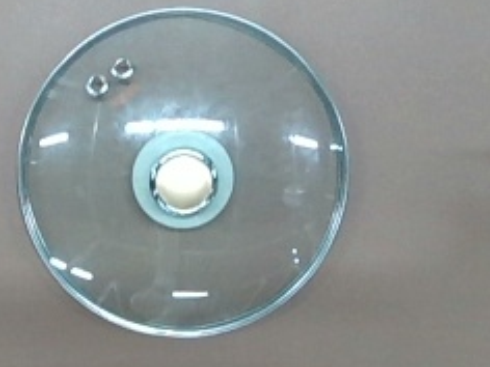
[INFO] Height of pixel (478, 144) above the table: 0 millimeters
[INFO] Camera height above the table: 593 millimeters
